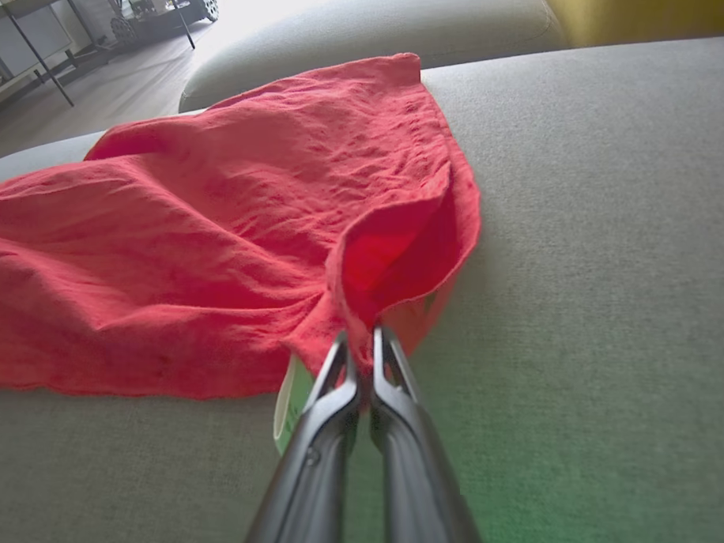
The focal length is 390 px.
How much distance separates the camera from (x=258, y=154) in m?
0.24

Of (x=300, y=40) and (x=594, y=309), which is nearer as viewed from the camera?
(x=594, y=309)

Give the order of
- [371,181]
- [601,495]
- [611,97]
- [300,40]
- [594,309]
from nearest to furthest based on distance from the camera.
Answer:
[601,495] < [594,309] < [371,181] < [611,97] < [300,40]

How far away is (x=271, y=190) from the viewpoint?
213 mm

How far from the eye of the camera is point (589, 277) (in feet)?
0.51

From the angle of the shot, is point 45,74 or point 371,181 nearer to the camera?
point 371,181

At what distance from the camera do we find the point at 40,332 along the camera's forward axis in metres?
0.17

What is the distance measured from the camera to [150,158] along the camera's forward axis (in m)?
0.24

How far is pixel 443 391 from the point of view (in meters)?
0.14

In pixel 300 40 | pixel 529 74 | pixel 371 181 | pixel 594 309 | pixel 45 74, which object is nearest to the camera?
pixel 594 309

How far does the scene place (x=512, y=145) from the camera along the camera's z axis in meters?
0.23

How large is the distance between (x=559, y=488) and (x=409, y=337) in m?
0.07

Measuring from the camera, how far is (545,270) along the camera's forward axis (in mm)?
161

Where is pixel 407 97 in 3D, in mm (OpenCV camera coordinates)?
(31, -118, 275)

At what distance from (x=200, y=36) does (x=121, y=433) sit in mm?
2890

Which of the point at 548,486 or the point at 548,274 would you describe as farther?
the point at 548,274

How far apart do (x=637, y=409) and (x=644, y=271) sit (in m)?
0.06

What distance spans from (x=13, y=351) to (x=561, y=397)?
0.769 feet

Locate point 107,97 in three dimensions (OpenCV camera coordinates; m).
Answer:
(-1.256, -0.857, 1.958)

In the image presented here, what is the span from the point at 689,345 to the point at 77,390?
24.2 centimetres

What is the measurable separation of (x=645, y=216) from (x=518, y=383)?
0.10 meters

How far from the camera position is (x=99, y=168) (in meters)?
0.21

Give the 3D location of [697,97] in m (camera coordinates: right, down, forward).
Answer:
(0.200, -0.104, 0.234)
